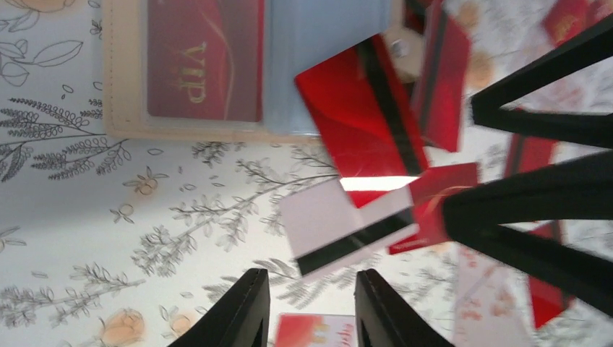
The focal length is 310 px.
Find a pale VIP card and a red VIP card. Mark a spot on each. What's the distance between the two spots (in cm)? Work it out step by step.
Pale VIP card: pixel (307, 330), depth ≈ 18.5 cm
Red VIP card: pixel (350, 87), depth ≈ 16.8 cm
Difference in the image plane ≈ 14.2 cm
Depth difference = 18.5 - 16.8 = 1.7 cm
Total distance = √(difference in the image plane² + depth difference²) = √(14.2² + 1.7²) = 14.3 cm
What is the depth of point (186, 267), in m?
0.160
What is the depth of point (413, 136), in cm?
18.3
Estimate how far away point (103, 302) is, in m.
0.147
